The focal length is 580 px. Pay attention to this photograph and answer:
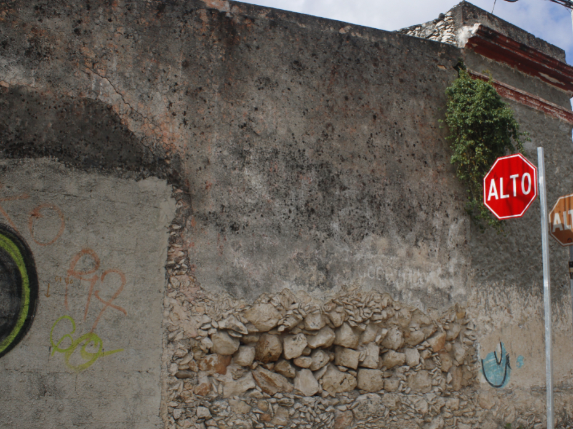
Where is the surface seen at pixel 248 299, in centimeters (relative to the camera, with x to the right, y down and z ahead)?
(-37, 85, 575)

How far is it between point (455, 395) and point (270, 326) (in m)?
2.51

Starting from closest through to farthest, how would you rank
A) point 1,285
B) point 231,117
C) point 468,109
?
1. point 1,285
2. point 231,117
3. point 468,109

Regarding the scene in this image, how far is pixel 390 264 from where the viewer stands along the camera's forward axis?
6497 millimetres

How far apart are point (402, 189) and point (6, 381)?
4.44 metres

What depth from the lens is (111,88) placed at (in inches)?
219

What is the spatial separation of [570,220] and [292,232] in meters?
3.58

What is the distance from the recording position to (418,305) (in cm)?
659

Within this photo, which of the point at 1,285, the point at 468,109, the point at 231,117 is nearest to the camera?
the point at 1,285

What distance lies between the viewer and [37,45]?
539 cm

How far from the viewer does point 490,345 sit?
6983mm

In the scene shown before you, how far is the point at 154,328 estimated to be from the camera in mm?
5381

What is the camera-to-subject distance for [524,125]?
7.91 metres

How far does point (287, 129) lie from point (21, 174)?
8.43 feet

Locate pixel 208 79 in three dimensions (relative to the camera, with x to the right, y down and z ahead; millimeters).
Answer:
(-784, -1365, 5917)

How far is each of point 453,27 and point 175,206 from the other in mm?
4641

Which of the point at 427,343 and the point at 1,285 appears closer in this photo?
the point at 1,285

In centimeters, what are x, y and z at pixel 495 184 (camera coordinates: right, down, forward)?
(251, -36, 677)

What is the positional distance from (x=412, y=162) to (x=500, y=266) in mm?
1836

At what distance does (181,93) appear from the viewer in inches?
228

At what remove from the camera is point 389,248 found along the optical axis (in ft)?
21.4

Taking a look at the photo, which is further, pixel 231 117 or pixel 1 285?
pixel 231 117
